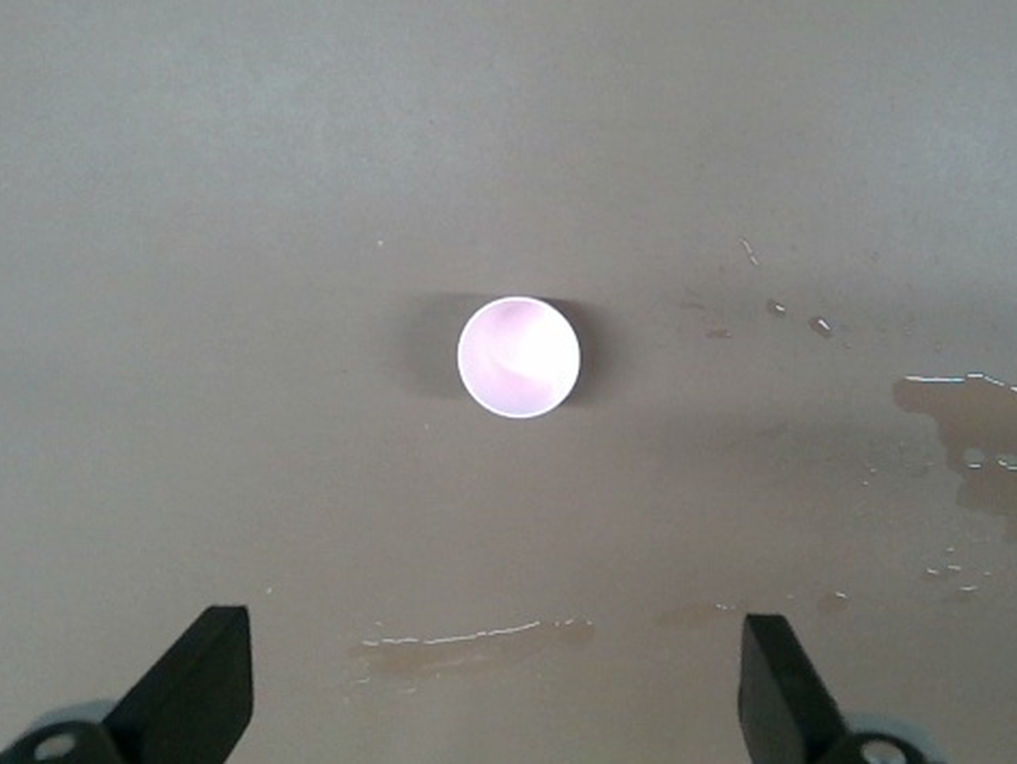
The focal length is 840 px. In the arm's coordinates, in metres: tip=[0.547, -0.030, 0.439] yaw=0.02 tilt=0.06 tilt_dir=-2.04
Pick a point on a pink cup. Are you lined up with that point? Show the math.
Pink cup: pixel (517, 347)
Going straight down, the gripper lands at: (552, 352)
Offset right in the picture ≈ -0.025 m
Offset up in the picture ≈ 0.001 m
Picture right, in the arm's axes = (cos(yaw), sin(yaw)) = (cos(0.02), sin(0.02)) = (1.000, 0.020)
Picture up, in the arm's axes = (-sin(yaw), cos(yaw)) = (-0.020, 1.000)
Move = offset right * picture right + offset up * picture up = -0.025 * (1.000, 0.020) + 0.001 * (-0.020, 1.000) = (-0.025, 0.001) m
Goal = tip + move = (0.547, -0.030) + (-0.025, 0.001) = (0.522, -0.029) m
Length of the move = sqrt((-0.025)^2 + 0.001^2) = 0.025 m
Lined up (within 0.02 m)? 0.025 >= 0.02, so no
